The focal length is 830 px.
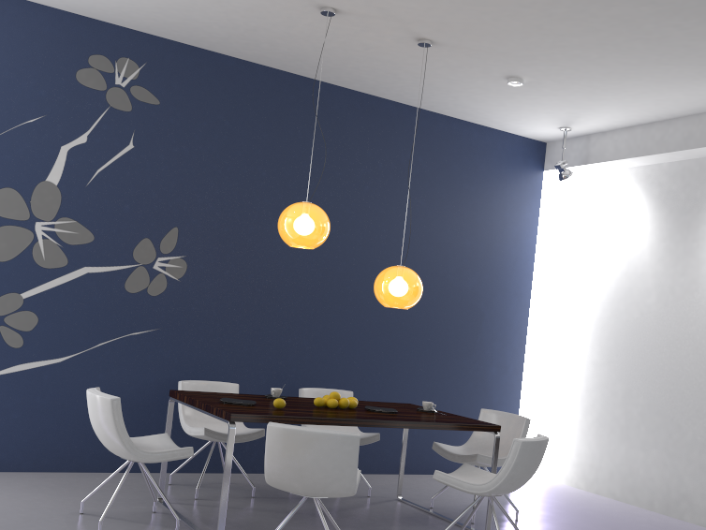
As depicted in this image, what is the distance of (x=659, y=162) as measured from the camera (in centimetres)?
787

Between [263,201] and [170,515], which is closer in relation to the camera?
[170,515]

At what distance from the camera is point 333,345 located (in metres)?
7.51

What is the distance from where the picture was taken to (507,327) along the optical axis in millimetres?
8556

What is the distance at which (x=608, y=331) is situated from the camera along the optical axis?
8156 millimetres

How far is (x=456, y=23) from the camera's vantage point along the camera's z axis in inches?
227

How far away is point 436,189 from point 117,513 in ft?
14.3

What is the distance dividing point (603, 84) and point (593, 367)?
292 centimetres

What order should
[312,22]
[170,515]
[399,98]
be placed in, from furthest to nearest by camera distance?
[399,98], [312,22], [170,515]

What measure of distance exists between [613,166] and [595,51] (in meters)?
2.43

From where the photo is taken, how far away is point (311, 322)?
740 cm

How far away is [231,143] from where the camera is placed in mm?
7025

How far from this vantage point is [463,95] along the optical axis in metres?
7.43

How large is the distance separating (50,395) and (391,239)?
3.34 metres

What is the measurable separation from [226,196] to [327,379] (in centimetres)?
188

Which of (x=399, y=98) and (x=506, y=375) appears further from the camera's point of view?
(x=506, y=375)

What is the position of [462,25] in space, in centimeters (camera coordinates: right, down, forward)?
(75, -164, 579)

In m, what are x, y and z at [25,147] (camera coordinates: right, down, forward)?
(-2.44, -0.87, 6.19)

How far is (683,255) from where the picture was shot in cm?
754

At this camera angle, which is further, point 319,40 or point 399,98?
point 399,98

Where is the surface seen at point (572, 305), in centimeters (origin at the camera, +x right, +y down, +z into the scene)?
(227, 42, 860)

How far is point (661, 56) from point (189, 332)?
4.17 meters

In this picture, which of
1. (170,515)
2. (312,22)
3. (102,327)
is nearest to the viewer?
(170,515)
